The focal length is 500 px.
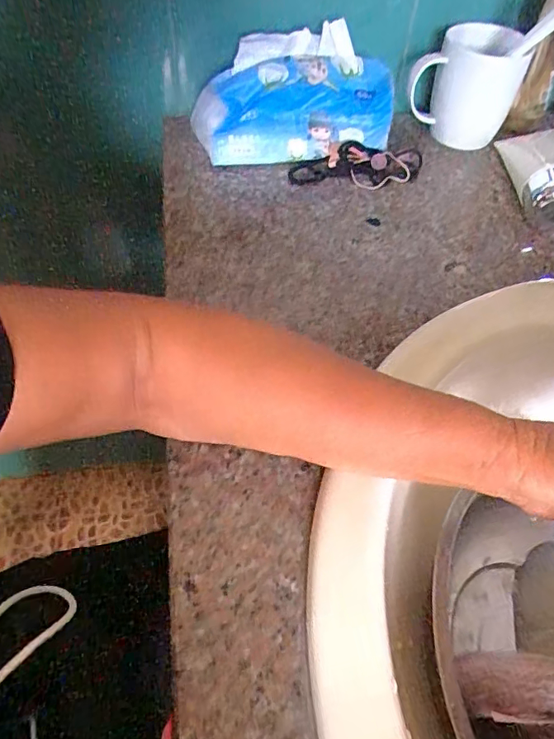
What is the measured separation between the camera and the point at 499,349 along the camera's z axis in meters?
0.367

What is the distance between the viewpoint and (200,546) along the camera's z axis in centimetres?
28.2

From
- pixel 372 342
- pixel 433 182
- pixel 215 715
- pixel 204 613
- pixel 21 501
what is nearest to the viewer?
pixel 215 715

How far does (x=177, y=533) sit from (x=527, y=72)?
54.2cm

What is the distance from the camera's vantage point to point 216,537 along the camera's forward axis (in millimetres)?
285

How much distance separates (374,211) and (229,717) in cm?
41.6

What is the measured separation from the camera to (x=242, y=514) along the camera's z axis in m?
0.294

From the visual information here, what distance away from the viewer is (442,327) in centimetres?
37.5

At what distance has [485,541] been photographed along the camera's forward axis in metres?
0.373

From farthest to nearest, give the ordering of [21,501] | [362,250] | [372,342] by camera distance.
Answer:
[21,501] → [362,250] → [372,342]

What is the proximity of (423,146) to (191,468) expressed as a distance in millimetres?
453

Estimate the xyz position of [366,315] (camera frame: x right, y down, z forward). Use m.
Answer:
(0.071, -0.043, 0.397)

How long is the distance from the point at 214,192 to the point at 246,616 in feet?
1.239

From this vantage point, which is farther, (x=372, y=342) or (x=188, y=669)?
(x=372, y=342)

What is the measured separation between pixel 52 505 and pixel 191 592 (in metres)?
0.965

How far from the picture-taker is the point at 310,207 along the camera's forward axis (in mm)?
473

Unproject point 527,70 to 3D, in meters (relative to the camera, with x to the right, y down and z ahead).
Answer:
(0.247, -0.295, 0.496)

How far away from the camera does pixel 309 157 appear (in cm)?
51.2

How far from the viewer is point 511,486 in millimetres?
236

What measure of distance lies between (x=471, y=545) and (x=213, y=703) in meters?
0.219

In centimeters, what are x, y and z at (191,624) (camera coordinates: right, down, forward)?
(-4.3, 13.1, 25.7)

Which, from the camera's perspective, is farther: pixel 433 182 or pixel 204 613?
pixel 433 182

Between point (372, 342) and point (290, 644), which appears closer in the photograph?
point (290, 644)
